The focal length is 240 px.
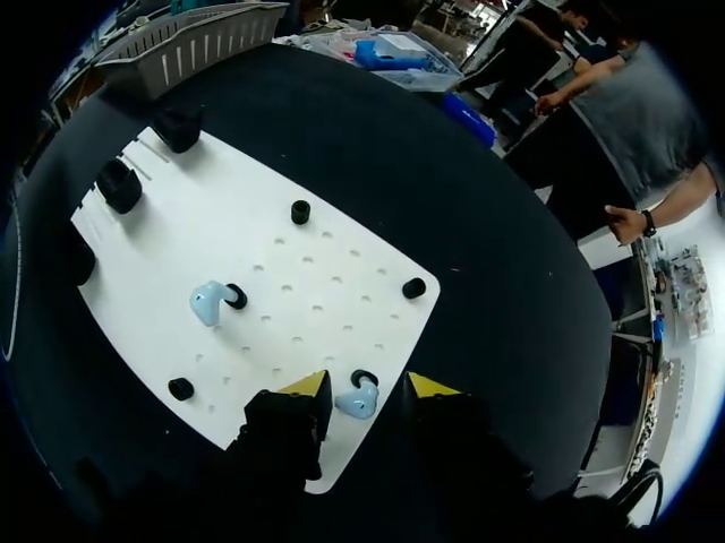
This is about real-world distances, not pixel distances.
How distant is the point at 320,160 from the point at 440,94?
0.60 m

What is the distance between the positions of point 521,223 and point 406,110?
0.18m

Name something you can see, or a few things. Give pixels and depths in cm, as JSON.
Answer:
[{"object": "board", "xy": [340, 255], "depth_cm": 13.9}, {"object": "black peg", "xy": [236, 298], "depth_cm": 10.5}, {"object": "light-blue earbud", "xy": [357, 398], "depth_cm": 9.3}]

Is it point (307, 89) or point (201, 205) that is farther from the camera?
point (307, 89)

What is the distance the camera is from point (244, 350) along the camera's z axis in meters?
0.11

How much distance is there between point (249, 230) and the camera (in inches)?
4.95

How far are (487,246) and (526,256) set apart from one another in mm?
62

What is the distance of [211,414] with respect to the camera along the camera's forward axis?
0.09 metres

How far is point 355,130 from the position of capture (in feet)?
0.60

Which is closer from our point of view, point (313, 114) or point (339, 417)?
point (339, 417)

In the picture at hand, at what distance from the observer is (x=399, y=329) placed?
0.453 feet

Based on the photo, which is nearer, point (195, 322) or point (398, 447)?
point (195, 322)

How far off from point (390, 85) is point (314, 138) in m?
0.17

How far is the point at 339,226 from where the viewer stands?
0.470 ft

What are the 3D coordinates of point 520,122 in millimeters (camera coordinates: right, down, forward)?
(1614, -1708, 1701)

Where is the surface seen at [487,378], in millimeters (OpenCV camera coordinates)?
(93, 74, 159)

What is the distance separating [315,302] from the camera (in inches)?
5.02

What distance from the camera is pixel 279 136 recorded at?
0.16 metres
